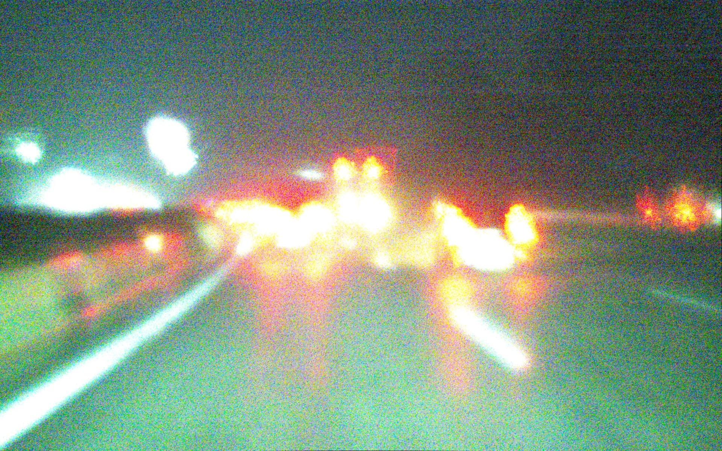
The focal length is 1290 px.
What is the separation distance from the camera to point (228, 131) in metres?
36.7

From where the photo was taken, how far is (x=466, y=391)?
34.7 feet

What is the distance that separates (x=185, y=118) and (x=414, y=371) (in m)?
25.9

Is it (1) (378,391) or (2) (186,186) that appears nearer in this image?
(1) (378,391)

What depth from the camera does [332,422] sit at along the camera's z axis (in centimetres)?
881

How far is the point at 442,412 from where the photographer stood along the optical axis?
9.56m

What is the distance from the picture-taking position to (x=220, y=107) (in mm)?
36659

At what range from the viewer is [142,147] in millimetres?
36285

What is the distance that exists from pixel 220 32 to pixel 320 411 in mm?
28024

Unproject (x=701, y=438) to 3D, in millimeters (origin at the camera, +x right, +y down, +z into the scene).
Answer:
(2266, 1426, 8502)

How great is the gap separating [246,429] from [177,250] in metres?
28.0

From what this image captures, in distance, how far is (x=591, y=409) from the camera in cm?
960

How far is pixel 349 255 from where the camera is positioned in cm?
3456

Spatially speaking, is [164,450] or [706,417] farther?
[706,417]

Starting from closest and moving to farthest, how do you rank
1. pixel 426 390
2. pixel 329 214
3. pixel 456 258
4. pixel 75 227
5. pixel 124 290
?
pixel 426 390 → pixel 124 290 → pixel 75 227 → pixel 456 258 → pixel 329 214

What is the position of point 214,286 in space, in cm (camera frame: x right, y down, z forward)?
(-271, 122, 2416)

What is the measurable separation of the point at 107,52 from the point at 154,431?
93.8 feet

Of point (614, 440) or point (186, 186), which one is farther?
point (186, 186)

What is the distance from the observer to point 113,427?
8.73m

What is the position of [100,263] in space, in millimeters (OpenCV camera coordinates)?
(-3859, 635, 19270)

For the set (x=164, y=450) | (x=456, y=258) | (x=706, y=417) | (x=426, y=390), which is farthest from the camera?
(x=456, y=258)

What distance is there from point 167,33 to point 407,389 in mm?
27060

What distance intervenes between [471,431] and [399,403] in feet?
4.27
